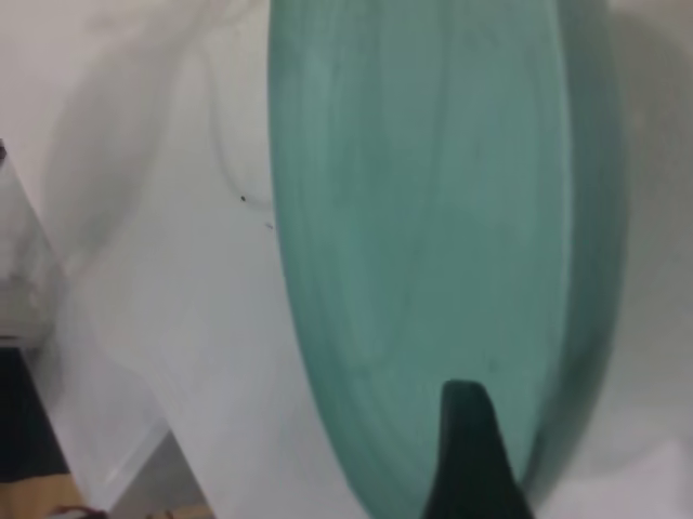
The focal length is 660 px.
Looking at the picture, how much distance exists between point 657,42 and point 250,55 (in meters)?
0.23

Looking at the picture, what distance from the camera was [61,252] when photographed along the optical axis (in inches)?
19.78

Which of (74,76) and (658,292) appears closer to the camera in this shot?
(658,292)

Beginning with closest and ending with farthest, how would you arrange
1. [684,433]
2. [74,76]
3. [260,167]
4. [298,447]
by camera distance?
[684,433], [298,447], [260,167], [74,76]

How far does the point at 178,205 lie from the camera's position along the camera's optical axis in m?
0.42

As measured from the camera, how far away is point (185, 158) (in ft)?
1.40

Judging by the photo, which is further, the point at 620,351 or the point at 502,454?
the point at 620,351

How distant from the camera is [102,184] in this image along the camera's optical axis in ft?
1.58

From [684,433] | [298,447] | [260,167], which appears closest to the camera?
[684,433]

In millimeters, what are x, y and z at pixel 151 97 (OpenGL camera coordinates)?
(-131, 116, -459)

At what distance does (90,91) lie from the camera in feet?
1.66

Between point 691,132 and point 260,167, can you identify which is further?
point 260,167

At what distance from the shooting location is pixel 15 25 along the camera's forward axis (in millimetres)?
598

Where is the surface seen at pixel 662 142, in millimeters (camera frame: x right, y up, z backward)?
(121, 47, -251)

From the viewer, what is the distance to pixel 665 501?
0.23 meters

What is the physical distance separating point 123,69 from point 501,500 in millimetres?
469

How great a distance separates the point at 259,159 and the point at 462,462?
0.31 meters

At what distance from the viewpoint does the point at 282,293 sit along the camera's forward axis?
360mm

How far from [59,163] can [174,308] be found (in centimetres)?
19.2

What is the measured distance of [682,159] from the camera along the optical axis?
246 mm

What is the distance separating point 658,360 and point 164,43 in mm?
371

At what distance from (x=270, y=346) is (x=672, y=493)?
20.4cm

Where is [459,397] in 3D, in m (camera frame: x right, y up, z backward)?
(0.021, -0.023, -0.115)
